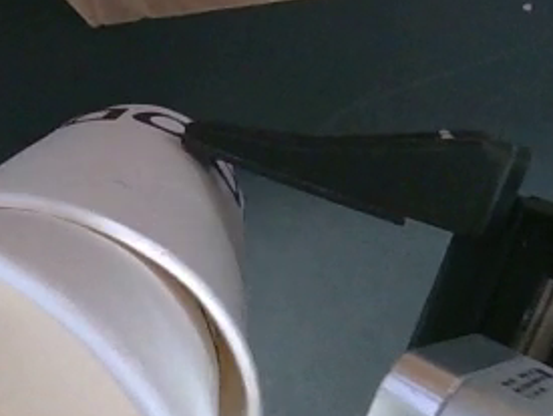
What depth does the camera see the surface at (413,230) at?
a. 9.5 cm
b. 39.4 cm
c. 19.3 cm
b

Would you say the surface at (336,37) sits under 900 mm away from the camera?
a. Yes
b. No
a

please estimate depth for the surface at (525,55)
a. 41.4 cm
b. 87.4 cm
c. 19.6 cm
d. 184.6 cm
a

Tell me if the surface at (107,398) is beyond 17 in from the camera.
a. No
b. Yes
a

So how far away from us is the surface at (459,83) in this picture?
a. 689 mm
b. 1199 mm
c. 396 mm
c

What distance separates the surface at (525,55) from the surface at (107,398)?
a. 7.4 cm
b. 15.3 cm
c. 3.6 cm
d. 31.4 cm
d

